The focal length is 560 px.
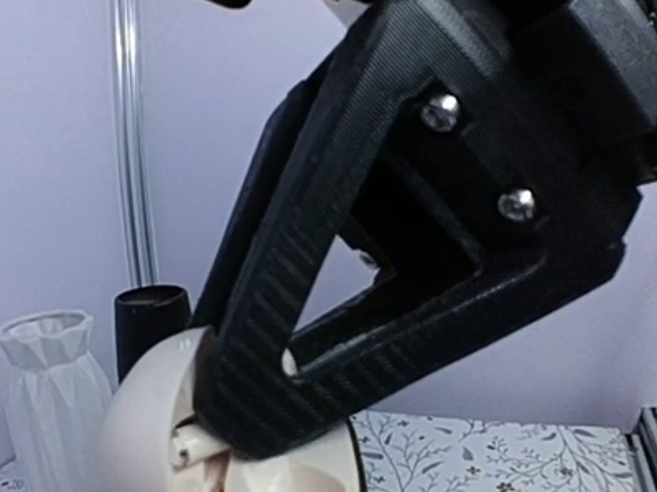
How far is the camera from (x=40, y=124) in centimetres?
64.5

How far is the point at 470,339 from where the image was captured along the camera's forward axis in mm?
95

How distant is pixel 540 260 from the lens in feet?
0.313

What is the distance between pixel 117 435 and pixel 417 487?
20.80 inches

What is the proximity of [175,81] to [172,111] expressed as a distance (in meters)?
0.044

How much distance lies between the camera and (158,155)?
2.666ft

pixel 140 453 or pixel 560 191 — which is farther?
pixel 560 191

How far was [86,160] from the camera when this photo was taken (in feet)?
2.411

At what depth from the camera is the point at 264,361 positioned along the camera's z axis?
0.278 ft

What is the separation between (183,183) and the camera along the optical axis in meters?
0.807

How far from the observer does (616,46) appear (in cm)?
8.6

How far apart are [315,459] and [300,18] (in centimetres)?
70.8

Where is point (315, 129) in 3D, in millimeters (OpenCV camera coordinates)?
(-2, -18, 88)

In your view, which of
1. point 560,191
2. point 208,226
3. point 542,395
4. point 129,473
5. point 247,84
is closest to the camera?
point 129,473

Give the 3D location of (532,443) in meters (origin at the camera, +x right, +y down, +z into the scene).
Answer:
(0.242, 0.228, 0.602)

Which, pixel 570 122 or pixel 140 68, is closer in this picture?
pixel 570 122

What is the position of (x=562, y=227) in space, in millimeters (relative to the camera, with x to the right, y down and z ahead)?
(42, -4, 94)

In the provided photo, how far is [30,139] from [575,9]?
2.268ft

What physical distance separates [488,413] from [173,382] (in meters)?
0.718

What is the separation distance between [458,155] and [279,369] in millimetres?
46

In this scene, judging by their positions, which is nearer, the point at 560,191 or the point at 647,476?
the point at 560,191

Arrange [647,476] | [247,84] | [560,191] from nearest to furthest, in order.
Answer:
[560,191]
[647,476]
[247,84]

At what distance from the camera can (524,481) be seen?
20.91 inches
